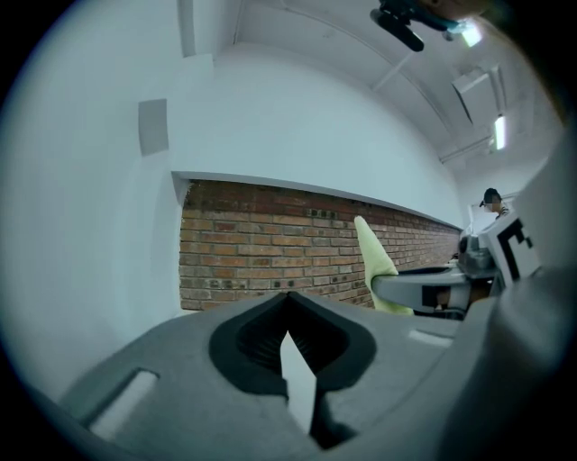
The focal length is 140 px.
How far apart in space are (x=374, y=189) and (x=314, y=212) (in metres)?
0.455

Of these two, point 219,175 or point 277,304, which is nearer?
point 277,304

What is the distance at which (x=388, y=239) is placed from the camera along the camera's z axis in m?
1.027

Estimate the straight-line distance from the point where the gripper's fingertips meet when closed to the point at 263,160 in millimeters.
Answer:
614

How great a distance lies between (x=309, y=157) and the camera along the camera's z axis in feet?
2.184

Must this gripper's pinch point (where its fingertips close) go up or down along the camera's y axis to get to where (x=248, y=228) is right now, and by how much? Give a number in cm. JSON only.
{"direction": "up", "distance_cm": 5.7}

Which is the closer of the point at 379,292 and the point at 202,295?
the point at 379,292

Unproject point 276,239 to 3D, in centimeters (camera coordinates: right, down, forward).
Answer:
(-6.3, 5.5, 72.4)

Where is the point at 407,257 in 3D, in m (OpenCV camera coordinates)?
(1.232, 0.300, 1.119)

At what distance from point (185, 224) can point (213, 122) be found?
0.533 metres

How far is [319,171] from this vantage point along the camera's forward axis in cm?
67.6

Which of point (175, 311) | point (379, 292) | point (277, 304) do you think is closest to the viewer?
point (277, 304)

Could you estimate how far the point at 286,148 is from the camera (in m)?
0.627

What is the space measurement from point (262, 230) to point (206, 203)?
32.4 centimetres

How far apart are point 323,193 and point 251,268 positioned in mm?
580

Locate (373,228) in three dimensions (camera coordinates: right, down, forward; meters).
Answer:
(0.678, -0.005, 0.976)

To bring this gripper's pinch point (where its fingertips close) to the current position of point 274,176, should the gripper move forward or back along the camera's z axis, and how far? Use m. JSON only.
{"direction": "forward", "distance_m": 0.486}

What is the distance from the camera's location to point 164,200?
447mm

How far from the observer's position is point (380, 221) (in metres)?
1.017

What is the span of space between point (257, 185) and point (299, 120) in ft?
1.542

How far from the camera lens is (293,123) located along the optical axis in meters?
0.657

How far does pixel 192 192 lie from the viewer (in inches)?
24.15

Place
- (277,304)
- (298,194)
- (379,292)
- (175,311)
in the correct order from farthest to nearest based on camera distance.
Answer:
(298,194) > (175,311) > (379,292) > (277,304)

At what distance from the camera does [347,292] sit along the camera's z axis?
0.826 metres

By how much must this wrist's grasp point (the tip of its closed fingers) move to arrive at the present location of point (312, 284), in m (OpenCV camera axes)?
(0.135, 0.270, 0.647)

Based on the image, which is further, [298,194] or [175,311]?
[298,194]

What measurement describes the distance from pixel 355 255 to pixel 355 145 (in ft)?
2.517
